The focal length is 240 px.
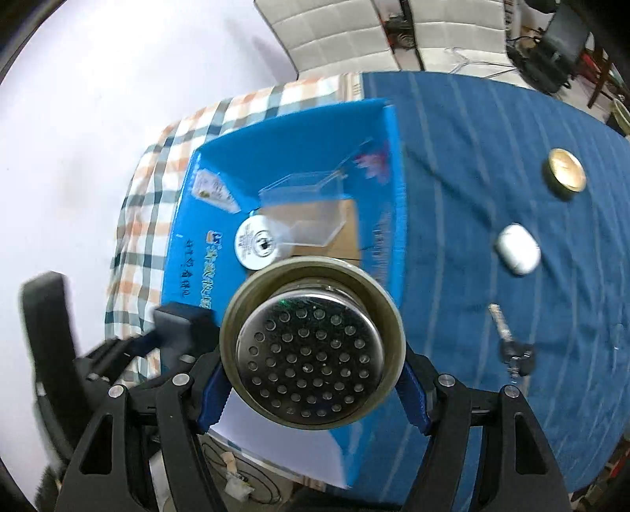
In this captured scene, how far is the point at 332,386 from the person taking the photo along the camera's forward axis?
0.080 m

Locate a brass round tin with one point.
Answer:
[565, 175]

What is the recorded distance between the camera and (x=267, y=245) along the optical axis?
11.28 inches

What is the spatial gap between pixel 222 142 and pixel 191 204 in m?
0.089

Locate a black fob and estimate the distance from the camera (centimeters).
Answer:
[512,347], 19.8 centimeters

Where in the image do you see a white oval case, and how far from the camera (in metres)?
(517, 247), 0.199 metres

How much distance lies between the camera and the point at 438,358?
0.771ft

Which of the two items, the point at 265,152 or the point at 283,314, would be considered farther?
the point at 265,152

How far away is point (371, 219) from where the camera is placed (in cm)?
25.4

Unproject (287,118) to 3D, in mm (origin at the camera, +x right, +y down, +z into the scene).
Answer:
(-27, -155, 218)

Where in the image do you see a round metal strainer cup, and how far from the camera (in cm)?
(310, 352), 7.9 cm

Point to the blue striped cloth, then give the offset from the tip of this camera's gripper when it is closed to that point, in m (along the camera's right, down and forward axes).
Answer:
[491, 130], offset (0.246, -0.225, 0.096)

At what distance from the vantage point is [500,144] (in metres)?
0.220

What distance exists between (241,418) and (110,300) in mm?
478

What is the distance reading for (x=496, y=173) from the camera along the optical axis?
22.3 centimetres

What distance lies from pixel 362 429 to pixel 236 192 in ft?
1.060

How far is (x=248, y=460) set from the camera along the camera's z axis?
31.0 cm

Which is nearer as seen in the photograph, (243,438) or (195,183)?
(243,438)

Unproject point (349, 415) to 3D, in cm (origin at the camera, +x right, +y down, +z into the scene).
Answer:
(1.4, 5.7, 8.0)

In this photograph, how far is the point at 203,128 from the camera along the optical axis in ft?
1.431

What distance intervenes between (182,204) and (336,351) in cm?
28.1
